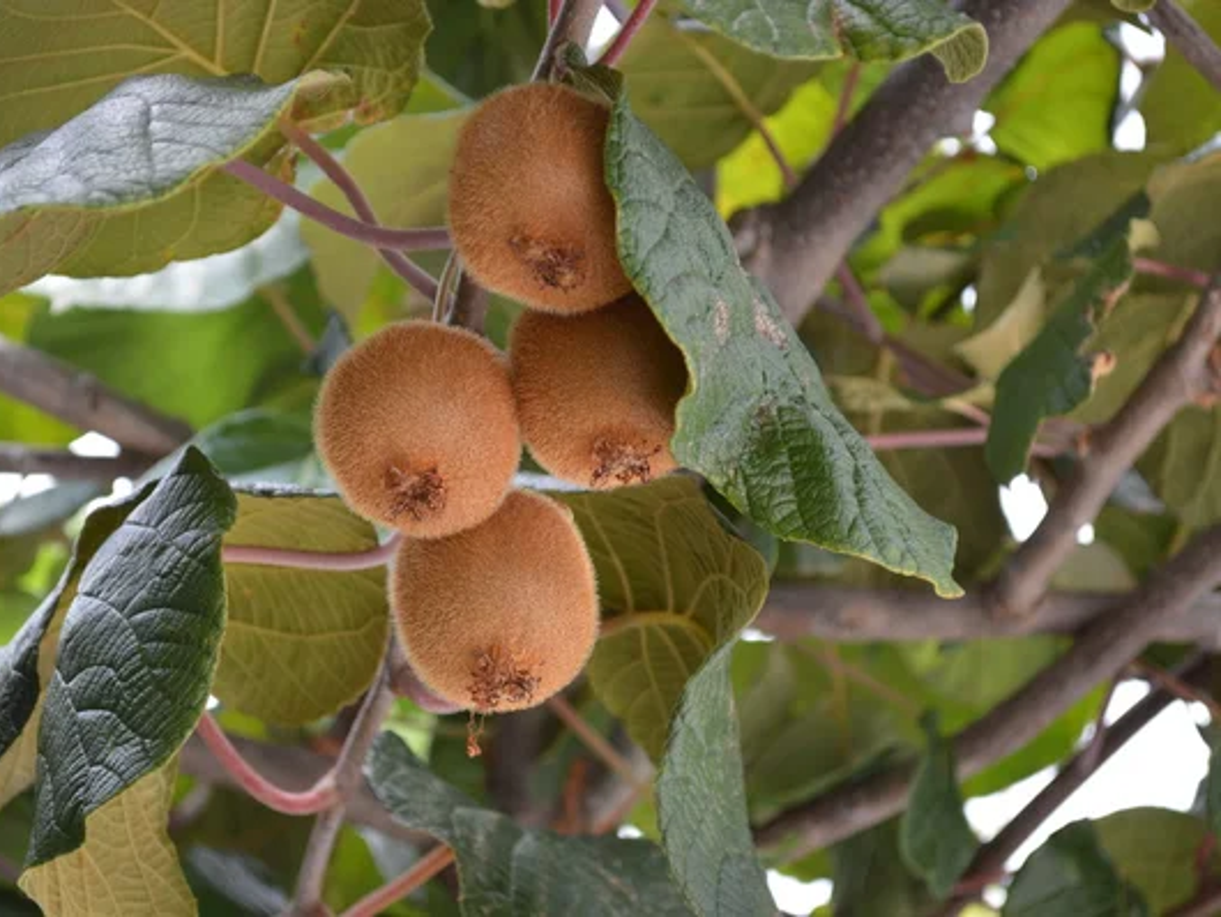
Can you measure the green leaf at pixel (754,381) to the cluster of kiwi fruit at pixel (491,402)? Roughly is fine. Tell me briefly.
About 0.08 m apart.
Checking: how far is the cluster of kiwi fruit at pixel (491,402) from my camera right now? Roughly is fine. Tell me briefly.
0.66 m, roughly.
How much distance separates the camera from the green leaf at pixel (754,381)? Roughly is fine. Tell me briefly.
About 0.62 m from the camera.
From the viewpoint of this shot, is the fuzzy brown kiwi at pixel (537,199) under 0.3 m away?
Nope.
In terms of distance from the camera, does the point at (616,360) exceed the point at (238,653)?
Nope.
